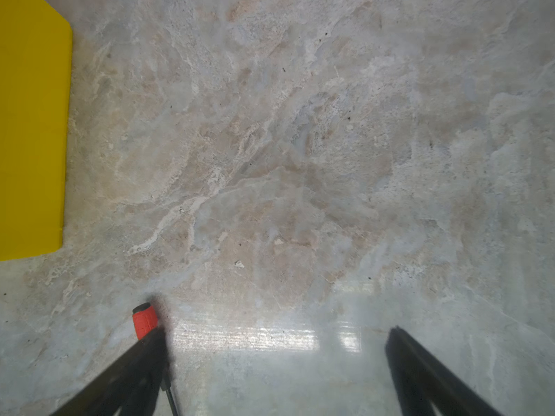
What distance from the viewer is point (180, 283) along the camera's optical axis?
0.226 metres

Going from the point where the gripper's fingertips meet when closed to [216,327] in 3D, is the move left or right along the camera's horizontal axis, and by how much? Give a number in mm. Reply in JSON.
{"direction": "left", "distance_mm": 57}

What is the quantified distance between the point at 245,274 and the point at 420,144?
19.9 centimetres

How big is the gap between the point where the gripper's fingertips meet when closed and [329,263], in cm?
13.1

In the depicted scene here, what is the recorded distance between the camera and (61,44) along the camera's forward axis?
0.756ft

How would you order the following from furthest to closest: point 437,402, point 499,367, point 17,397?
point 17,397, point 499,367, point 437,402

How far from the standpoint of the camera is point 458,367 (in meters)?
0.201

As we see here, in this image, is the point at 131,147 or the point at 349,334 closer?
the point at 349,334

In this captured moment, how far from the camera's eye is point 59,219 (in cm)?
23.2

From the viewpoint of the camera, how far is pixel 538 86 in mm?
208

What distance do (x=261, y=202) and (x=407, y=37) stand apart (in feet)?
0.666

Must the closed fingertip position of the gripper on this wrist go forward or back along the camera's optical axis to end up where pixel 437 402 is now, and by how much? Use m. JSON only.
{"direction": "back", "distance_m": 0.028}

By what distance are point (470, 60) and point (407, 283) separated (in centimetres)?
20.3

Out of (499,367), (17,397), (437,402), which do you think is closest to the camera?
(437,402)

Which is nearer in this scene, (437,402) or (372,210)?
(437,402)

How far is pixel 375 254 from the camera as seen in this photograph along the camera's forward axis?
0.213 meters

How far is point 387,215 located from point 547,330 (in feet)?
0.521

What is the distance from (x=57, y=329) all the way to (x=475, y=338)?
0.390m

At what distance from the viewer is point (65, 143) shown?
237 millimetres

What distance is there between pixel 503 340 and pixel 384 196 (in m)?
0.153

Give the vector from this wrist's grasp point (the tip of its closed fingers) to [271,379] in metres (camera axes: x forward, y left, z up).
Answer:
(0.120, 0.006, -0.098)

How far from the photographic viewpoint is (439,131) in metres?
0.214

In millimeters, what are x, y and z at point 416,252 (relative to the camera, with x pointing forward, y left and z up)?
(210, -126, -38)

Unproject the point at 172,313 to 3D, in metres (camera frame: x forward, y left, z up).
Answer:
(0.225, 0.100, -0.095)

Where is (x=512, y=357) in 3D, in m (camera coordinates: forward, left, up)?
(0.198, -0.202, -0.120)

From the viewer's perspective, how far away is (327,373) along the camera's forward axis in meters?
0.211
